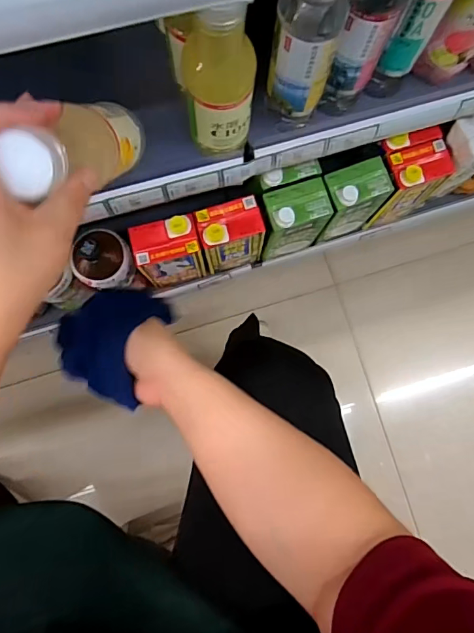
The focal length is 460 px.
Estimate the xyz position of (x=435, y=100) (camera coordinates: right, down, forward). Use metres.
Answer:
(0.234, -0.254, 0.519)

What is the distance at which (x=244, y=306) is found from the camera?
0.964m

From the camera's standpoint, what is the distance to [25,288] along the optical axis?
0.276 meters

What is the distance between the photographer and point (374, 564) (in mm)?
304

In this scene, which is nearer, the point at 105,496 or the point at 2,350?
the point at 2,350

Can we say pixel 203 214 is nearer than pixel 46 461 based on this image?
Yes

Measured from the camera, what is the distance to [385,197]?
0.676m

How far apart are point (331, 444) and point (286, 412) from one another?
5.5 cm

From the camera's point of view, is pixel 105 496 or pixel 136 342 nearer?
pixel 136 342

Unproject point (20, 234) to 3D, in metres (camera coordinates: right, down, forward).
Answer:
(-0.125, -0.048, 0.268)

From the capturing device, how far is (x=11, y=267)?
0.268 m

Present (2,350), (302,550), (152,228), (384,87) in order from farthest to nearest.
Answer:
(152,228) > (384,87) > (302,550) > (2,350)

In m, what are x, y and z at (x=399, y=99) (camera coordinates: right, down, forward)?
(0.188, -0.251, 0.512)

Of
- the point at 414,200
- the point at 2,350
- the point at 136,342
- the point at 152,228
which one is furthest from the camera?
the point at 414,200

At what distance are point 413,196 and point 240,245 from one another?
0.967ft

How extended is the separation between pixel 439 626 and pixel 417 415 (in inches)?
31.08

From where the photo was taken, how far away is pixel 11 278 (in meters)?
0.269

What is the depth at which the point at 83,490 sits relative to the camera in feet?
3.173

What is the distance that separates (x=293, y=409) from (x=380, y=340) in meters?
0.617

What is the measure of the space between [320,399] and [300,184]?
1.077ft

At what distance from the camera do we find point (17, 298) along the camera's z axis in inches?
10.80

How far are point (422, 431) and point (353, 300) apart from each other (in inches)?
12.78

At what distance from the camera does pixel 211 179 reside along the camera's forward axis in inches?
20.24
